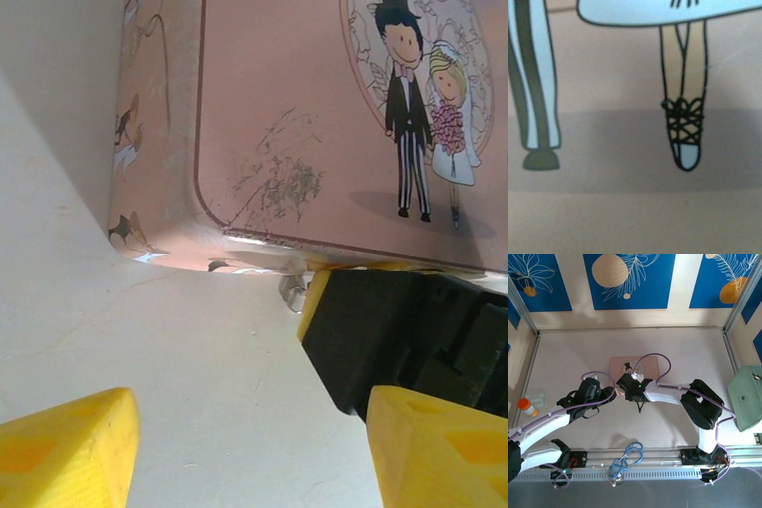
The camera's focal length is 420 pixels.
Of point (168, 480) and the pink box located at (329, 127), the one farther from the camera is point (168, 480).
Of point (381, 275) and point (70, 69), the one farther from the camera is point (70, 69).
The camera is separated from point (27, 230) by 0.17 meters.
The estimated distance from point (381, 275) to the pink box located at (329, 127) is 0.06 meters.
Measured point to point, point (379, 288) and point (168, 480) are 0.13 meters apart.
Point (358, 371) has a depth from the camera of 0.15 meters.
